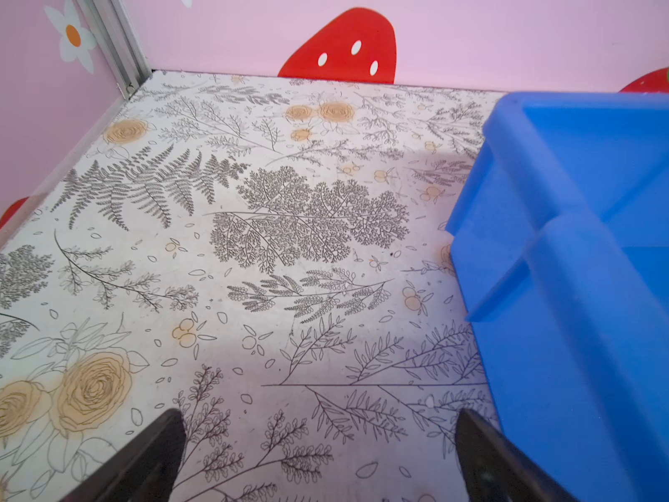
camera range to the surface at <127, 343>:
0.160 m.
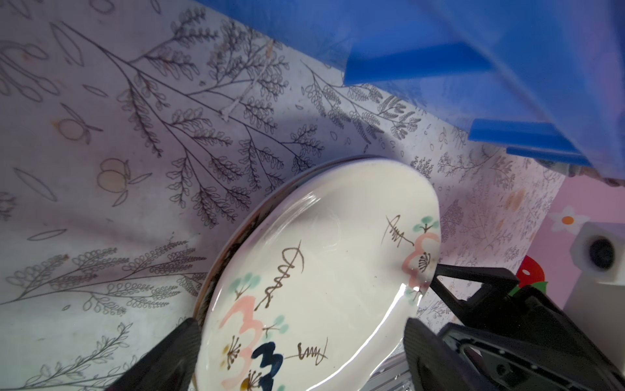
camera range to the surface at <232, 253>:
0.100 m.
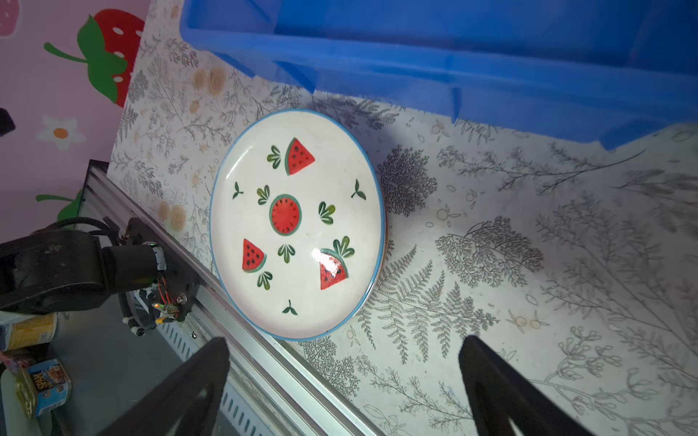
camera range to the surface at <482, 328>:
0.200 m.
